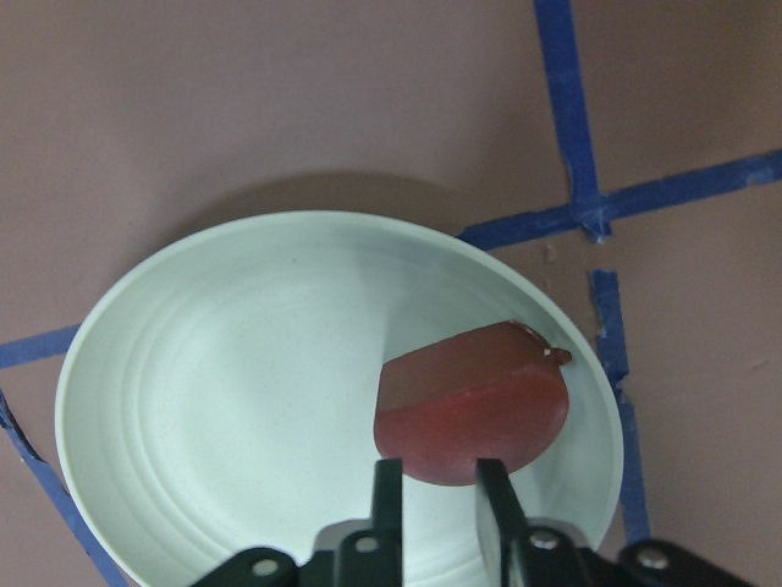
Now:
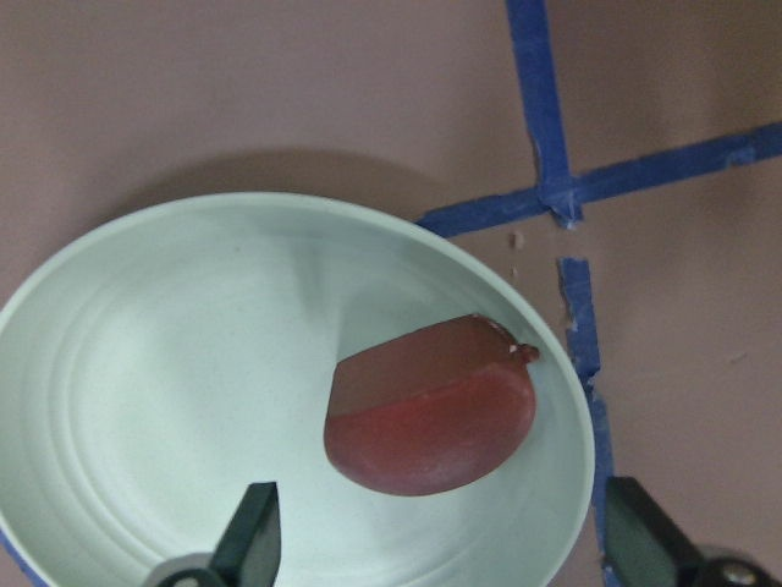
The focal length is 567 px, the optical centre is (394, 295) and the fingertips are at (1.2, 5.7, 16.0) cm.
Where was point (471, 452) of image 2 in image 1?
[510, 446]
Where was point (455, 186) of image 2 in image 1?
[493, 204]
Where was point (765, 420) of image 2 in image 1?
out of view
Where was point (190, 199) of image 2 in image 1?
[256, 217]
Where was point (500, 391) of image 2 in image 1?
[536, 391]
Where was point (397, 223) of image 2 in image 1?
[440, 237]
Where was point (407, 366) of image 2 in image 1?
[449, 367]
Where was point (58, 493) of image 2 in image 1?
[126, 481]
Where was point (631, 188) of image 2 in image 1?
[656, 206]
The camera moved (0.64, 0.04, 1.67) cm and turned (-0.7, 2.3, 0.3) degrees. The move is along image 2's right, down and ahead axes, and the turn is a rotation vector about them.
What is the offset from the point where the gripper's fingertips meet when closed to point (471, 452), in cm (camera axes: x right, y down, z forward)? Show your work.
In image 1: (510, 446)
Lens distortion: small, but the point shifts too little to triangulate reliably
Depth by eye ≈ 15.5 cm
Right of the camera = (x - centre x) * depth / focal length = (471 - 394) * 15.5 / 567 = 2.1 cm
Down from the camera = (y - centre y) * depth / focal length = (452 - 295) * 15.5 / 567 = 4.3 cm
Offset = (right, down, depth) - fingertips = (2.1, 4.3, 15.5) - (1.2, 5.7, 16.0) = (0.9, -1.4, -0.5) cm
If I closed now, would that point be between the fingertips? maybe
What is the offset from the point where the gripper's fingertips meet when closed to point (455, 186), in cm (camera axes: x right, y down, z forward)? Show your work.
In image 1: (493, 204)
Lens distortion: small
With the camera's turn undone = (493, 204) rotated by (0.7, -2.3, -0.3) degrees = (469, 197)
Disparity in x = 469 - 455 = 14 px
Pixels from centre = 469 - 394 = 75 px
Depth = (focal length * move right - pixels from centre * move ahead) / disparity = (567 * 0.64 - 75 * 1.67) / 14 = (362.88 - 125.25) / 14 = 237.63 / 14 = 17.0 cm
Right of the camera = (x - centre x) * depth / focal length = (455 - 394) * 17.0 / 567 = 1.8 cm
Down from the camera = (y - centre y) * depth / focal length = (186 - 295) * 17.0 / 567 = -3.3 cm
Offset = (right, down, depth) - fingertips = (1.8, -3.3, 17.0) - (1.2, 5.7, 16.0) = (0.6, -9.0, 1.0) cm
If I closed now, would that point be between the fingertips? no
